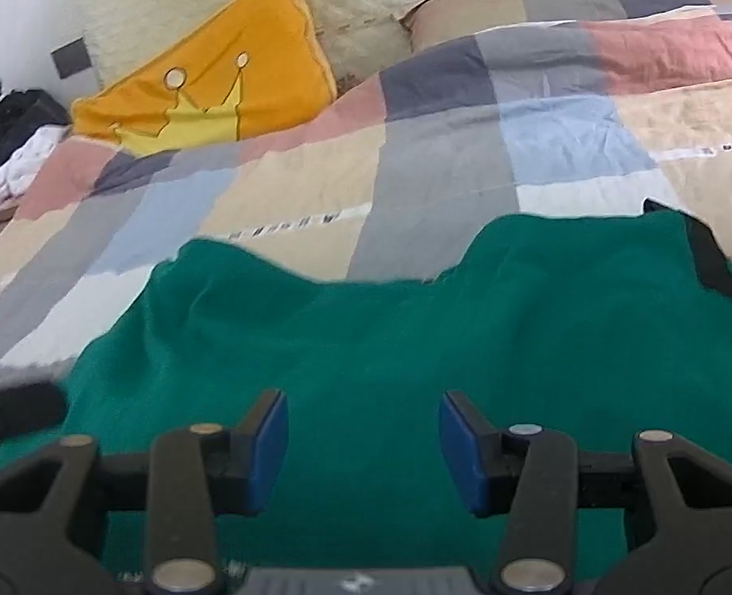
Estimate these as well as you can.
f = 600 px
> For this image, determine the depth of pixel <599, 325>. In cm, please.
I'd say 30.9 cm.
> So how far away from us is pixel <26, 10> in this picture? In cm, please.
135.3 cm.
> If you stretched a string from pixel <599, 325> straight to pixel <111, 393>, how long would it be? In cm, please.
Approximately 34.5 cm.
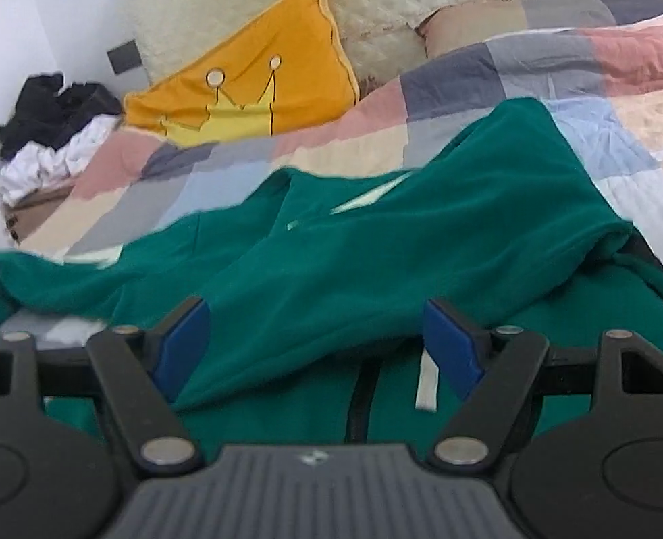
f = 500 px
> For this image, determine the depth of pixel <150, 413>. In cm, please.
I'd say 6.9 cm.
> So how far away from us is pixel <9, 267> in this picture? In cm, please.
58.8 cm.
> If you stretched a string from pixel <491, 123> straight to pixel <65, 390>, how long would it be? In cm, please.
Approximately 47.7 cm.
